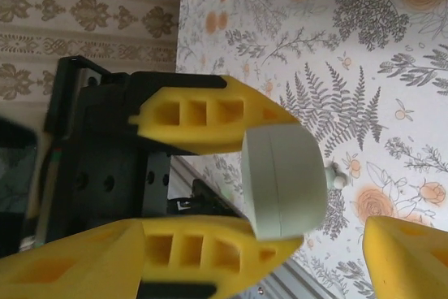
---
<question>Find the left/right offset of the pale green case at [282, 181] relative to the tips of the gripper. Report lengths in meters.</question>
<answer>From here, 0.010 m right.</answer>
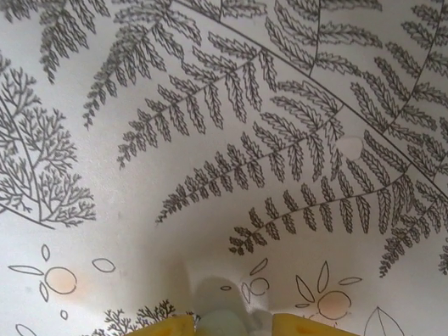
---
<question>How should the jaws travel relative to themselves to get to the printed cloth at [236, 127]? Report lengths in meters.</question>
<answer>Head 0.001 m right, 0.054 m up and 0.015 m forward.</answer>
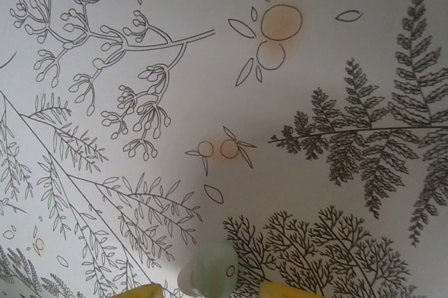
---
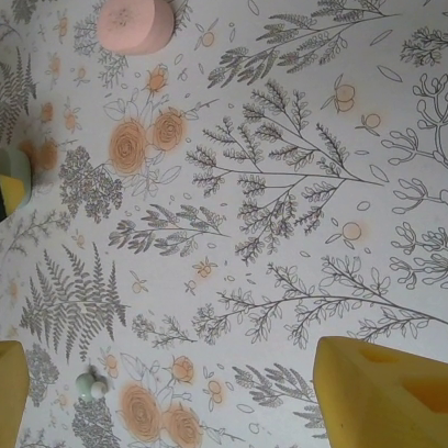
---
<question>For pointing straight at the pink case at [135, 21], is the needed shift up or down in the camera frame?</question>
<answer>Up, in the camera frame.</answer>
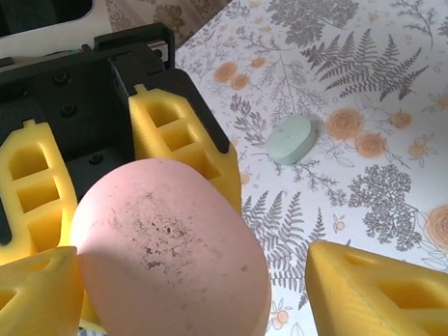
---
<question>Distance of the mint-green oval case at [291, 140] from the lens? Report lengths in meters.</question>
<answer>Approximately 0.413 m.</answer>
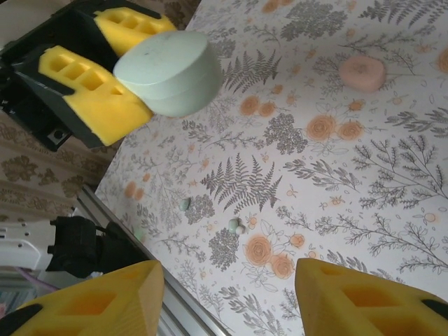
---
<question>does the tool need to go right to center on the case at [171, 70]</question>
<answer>no</answer>
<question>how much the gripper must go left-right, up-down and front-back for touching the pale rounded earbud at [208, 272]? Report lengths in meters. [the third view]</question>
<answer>Estimate: 0.000 m left, 0.000 m up and 0.010 m forward.</answer>
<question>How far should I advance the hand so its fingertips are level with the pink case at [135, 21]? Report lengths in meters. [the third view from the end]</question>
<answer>Looks like 0.235 m.</answer>
